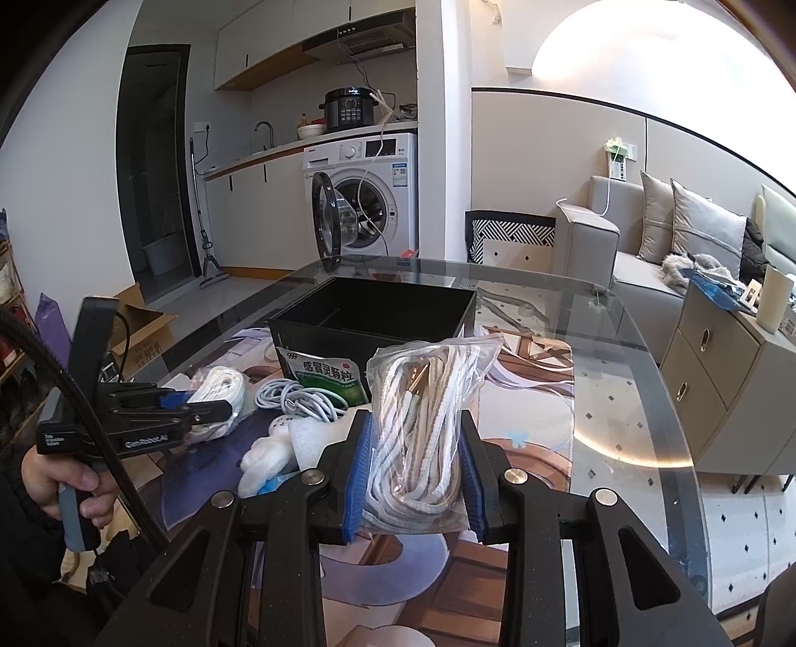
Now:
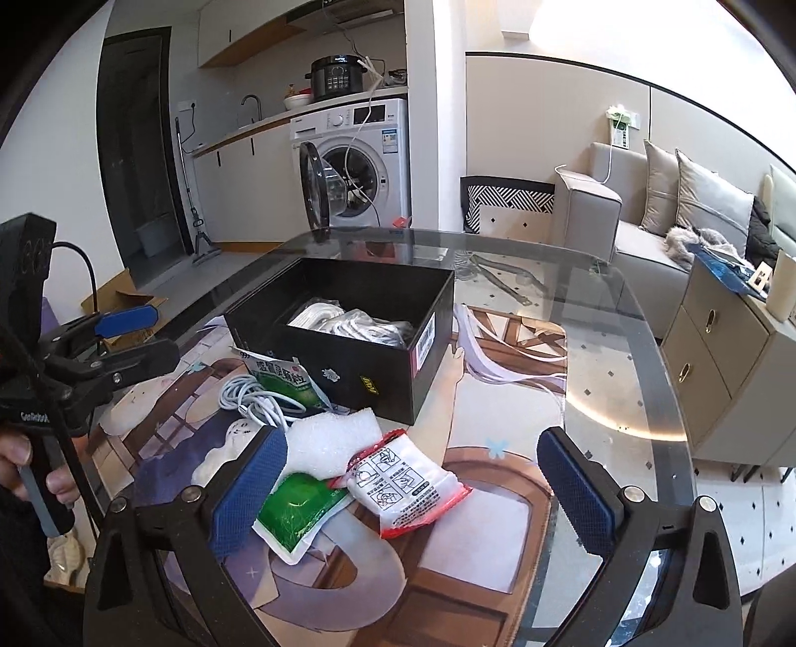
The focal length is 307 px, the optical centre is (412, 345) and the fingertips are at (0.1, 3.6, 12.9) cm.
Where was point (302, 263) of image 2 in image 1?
[336, 281]
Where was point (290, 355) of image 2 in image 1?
[339, 355]
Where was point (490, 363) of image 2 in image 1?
[507, 372]
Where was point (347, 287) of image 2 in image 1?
[377, 304]
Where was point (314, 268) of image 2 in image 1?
[345, 287]
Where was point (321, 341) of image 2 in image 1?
[366, 344]
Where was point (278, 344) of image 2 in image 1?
[324, 346]
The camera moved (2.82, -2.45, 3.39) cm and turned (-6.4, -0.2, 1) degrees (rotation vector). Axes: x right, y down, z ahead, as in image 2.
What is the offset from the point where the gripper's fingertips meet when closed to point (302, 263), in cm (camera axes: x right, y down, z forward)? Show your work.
Match in image 1: (336, 281)
Lens distortion: too large to triangulate
Depth by eye ≈ 31.5 cm
Right of the camera ≈ -12.2 cm
Down from the camera ≈ -9.1 cm
Offset = (right, down, depth) − fingertips = (-12.2, -9.1, 31.5) − (0.1, 3.6, 12.9) = (-12.3, -12.7, 18.6) cm
Between the fingers? no
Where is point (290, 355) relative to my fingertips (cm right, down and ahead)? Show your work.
Match in image 1: (339, 355)
Lens distortion: too large to triangulate
Depth by eye ≈ 22.6 cm
Right of the camera ≈ -9.5 cm
Down from the camera ≈ 0.8 cm
Offset = (right, down, depth) − fingertips = (-9.5, 0.8, 22.6) − (0.1, 3.6, 12.9) = (-9.6, -2.8, 9.7) cm
Between the fingers? no
